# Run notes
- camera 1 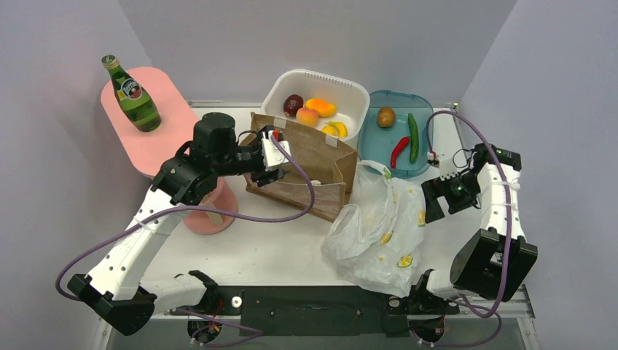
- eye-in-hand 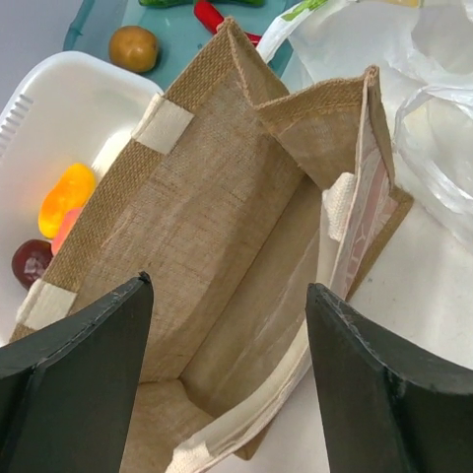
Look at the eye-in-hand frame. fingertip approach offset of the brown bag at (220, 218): 7.3 inches
